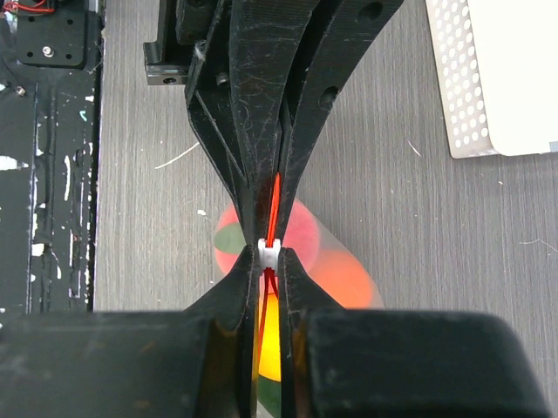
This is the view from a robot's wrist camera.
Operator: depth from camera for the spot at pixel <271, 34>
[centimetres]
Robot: 9.6
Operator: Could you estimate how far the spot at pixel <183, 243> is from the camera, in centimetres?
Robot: 38.8
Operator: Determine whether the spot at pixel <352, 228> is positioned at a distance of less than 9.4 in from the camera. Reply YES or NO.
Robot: NO
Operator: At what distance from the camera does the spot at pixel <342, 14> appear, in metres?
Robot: 0.096
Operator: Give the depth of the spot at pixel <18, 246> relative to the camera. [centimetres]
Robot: 36.6
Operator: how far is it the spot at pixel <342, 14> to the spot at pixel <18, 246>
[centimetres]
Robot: 41.1
